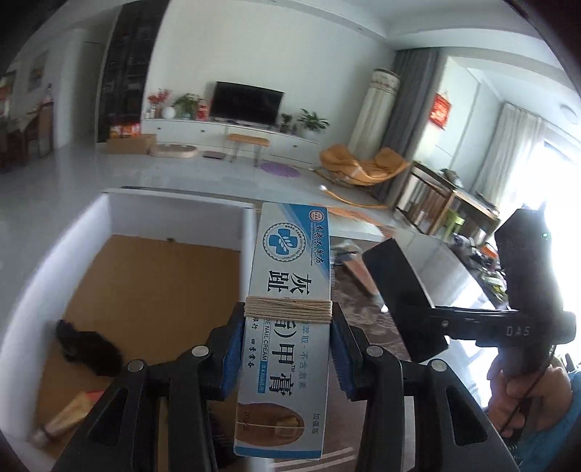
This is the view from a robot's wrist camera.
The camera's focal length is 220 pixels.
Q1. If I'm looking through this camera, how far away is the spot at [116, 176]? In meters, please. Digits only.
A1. 1.655

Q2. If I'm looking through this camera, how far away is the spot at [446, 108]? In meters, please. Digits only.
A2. 1.739

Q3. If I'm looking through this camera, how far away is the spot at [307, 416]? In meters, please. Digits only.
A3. 0.085

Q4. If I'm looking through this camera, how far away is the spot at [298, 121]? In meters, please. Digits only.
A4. 2.628

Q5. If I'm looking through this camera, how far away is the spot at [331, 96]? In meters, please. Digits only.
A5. 2.428

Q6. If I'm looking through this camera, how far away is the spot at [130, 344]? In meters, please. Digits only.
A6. 0.237

